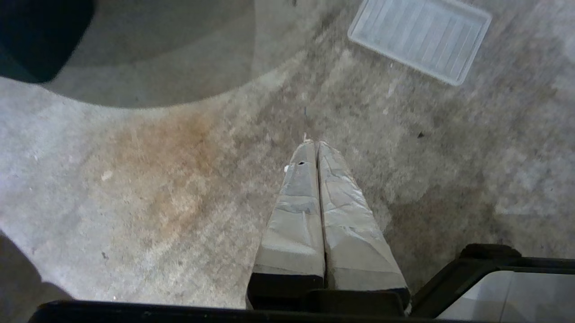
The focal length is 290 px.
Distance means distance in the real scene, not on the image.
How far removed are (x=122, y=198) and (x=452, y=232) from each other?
0.697 m

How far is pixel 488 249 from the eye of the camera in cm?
49.6

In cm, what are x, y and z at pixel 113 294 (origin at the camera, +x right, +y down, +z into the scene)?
(-36.3, 26.9, 60.4)

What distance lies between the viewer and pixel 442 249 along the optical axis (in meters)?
0.583

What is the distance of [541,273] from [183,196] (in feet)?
1.954

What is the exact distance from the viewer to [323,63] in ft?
2.111

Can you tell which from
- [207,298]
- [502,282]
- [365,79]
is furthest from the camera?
[365,79]

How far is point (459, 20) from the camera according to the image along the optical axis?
64.0 cm

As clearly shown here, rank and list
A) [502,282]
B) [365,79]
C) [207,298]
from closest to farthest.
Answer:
[502,282] → [207,298] → [365,79]

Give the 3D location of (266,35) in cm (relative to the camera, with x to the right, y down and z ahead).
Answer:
(-4.7, -29.7, 65.9)

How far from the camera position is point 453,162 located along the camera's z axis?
1.976 feet

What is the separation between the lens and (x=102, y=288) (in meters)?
0.608

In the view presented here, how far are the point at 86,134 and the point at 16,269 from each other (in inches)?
12.65

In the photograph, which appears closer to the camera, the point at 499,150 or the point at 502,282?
the point at 502,282

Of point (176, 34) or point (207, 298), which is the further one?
point (176, 34)

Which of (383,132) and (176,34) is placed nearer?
(383,132)

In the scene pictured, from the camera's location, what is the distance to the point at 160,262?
0.608m

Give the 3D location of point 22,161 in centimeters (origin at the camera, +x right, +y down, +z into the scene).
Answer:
(-60.0, -1.0, 65.6)

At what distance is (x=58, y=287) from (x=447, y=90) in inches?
36.64

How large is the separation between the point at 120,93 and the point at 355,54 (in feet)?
1.765

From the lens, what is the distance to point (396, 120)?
0.619m

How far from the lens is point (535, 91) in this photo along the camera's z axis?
2.010 ft

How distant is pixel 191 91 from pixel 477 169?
0.636 metres
